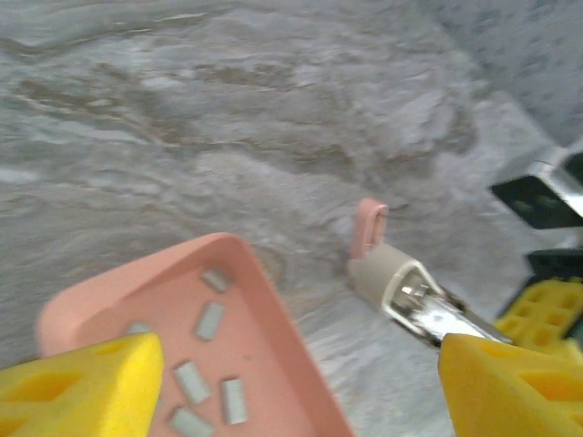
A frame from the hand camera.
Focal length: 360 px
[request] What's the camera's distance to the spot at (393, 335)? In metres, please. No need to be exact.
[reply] The distance from the camera to the spot at (393, 335) is 0.31 m.
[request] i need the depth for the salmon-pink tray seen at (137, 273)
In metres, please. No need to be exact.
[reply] The distance from the camera to the salmon-pink tray seen at (137, 273) is 0.23 m.
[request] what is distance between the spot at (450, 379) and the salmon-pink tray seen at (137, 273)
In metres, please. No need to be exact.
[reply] The Euclidean distance from the spot at (450, 379) to the salmon-pink tray seen at (137, 273) measures 0.20 m.
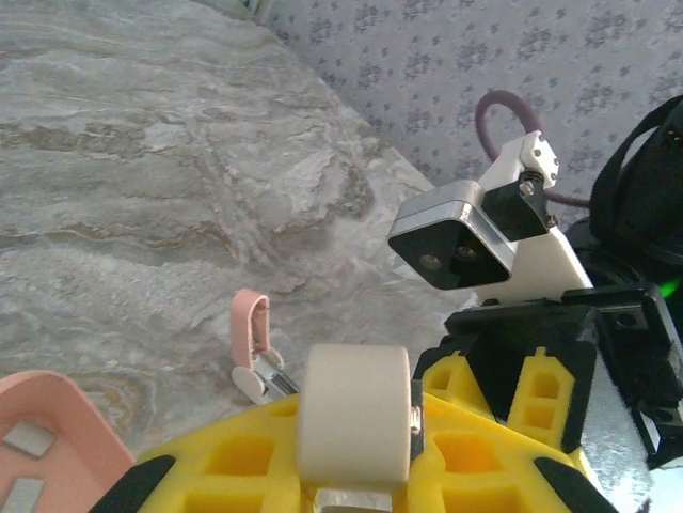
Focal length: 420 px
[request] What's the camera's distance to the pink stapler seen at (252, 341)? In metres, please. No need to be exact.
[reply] The distance from the camera to the pink stapler seen at (252, 341) is 0.28 m.
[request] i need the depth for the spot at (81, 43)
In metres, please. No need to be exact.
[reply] The distance from the camera to the spot at (81, 43) is 0.42 m.
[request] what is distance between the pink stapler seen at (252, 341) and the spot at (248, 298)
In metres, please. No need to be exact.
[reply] The Euclidean distance from the pink stapler seen at (252, 341) to the spot at (248, 298) measures 0.04 m.
